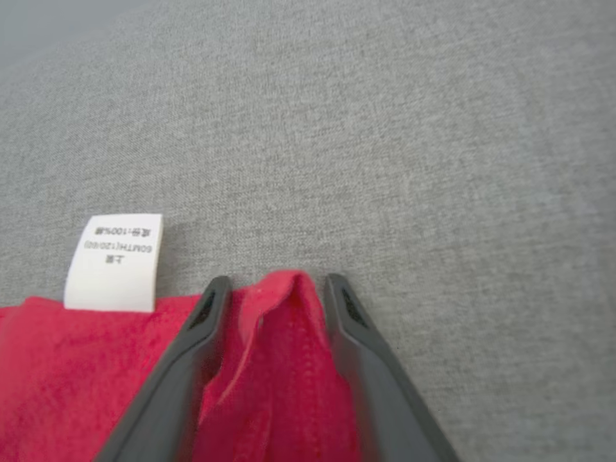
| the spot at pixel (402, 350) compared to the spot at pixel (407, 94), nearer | the spot at pixel (402, 350) |
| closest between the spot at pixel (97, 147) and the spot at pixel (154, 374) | the spot at pixel (154, 374) |
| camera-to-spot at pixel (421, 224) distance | 4 inches |
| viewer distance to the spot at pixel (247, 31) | 6 inches |
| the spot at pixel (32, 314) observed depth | 4 inches |
